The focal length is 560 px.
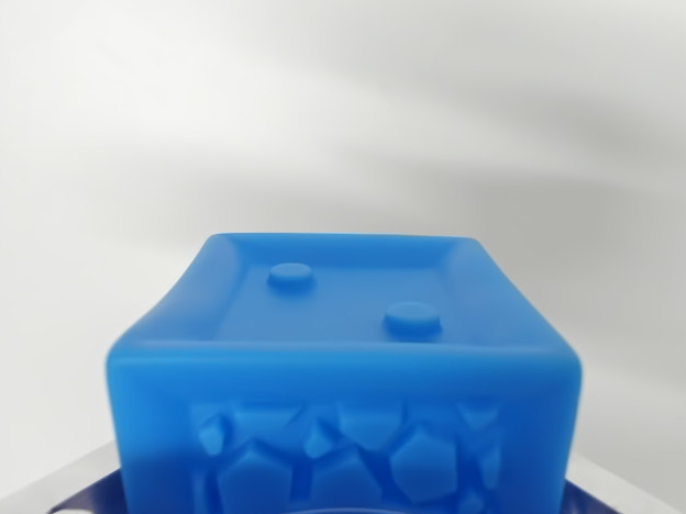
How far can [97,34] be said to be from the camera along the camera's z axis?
0.729ft

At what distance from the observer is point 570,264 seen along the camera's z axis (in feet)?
0.806

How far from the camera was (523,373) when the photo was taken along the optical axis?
0.069 meters

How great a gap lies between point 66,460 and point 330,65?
0.744 ft

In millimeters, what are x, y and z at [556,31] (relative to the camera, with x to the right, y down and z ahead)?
(84, -89, 219)

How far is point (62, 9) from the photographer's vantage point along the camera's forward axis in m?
0.220

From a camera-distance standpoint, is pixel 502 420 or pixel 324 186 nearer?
pixel 502 420

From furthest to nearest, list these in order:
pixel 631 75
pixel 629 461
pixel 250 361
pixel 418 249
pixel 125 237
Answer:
pixel 629 461, pixel 125 237, pixel 631 75, pixel 418 249, pixel 250 361

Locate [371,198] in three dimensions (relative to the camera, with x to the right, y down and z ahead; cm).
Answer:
(1.2, -2.5, 23.9)

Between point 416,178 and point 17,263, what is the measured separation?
179mm

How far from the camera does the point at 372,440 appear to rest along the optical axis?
7.0cm

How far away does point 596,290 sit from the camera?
249mm

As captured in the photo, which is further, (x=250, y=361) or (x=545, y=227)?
(x=545, y=227)

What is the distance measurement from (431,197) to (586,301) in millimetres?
86

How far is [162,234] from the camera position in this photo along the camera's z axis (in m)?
0.245

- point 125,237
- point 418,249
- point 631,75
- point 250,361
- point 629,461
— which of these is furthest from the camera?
point 629,461

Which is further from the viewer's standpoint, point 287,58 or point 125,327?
point 125,327

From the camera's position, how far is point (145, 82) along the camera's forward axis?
0.745 ft

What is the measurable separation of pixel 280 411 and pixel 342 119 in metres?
0.178

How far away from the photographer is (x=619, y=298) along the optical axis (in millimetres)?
250

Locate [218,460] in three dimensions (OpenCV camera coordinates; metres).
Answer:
(-0.016, 0.026, 0.072)

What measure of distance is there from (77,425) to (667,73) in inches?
12.00
